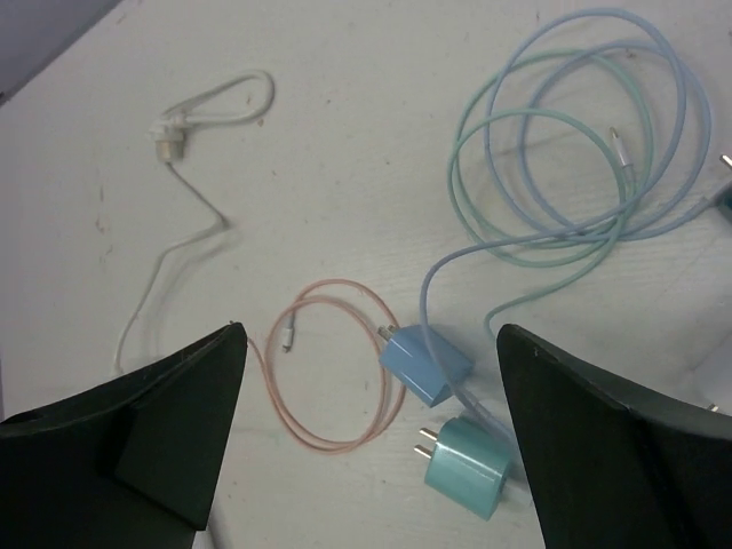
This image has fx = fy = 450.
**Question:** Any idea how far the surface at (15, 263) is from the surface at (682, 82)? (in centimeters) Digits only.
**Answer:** 77.7

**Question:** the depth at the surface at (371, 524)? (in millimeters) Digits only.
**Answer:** 320

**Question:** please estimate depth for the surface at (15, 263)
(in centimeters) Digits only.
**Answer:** 62.5

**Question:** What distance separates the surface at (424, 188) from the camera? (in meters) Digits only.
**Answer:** 0.299

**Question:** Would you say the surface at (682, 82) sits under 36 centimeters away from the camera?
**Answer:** Yep

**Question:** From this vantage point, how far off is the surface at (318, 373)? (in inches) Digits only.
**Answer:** 13.6

